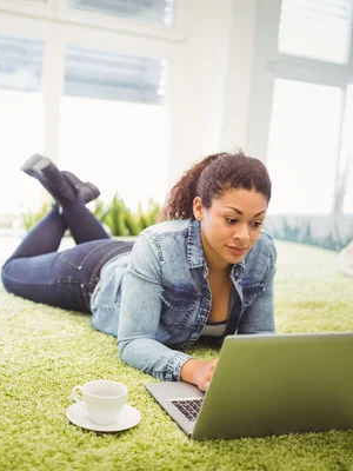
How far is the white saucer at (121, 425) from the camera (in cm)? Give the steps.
Edge pixels: (65, 414), (141, 419)
Physical size ≈ 14.9 cm
Apparent size = √((141 − 65)² + (419 − 414)²) = 76 px
Focal length ≈ 560 px
Distance from the camera = focal length × physical size / apparent size = 560 × 14.9 / 76 = 109.8 cm
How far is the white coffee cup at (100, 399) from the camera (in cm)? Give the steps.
Edge pixels: (73, 397), (127, 397)
Physical size ≈ 10.2 cm
Apparent size = 127 − 73 = 54 px
Distance from the camera = focal length × physical size / apparent size = 560 × 10.2 / 54 = 105.8 cm
